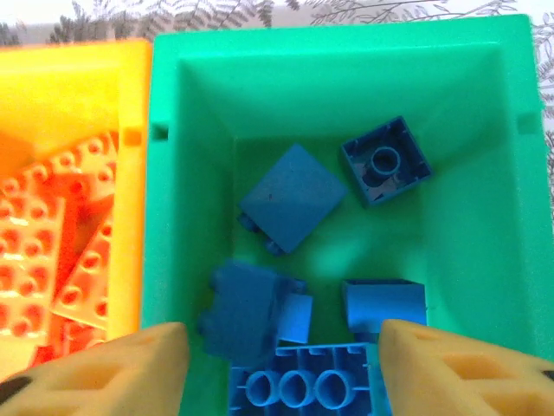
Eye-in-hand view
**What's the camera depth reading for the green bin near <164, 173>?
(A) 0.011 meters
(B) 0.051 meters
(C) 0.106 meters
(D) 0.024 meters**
C

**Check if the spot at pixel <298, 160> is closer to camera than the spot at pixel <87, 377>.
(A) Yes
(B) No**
B

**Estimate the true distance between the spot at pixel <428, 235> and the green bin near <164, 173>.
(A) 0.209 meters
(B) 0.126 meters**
B

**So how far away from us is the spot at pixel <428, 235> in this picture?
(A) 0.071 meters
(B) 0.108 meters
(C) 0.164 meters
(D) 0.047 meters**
C

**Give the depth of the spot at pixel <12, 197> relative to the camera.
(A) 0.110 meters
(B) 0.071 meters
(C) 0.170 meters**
C

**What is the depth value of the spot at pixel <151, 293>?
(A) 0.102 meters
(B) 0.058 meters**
A

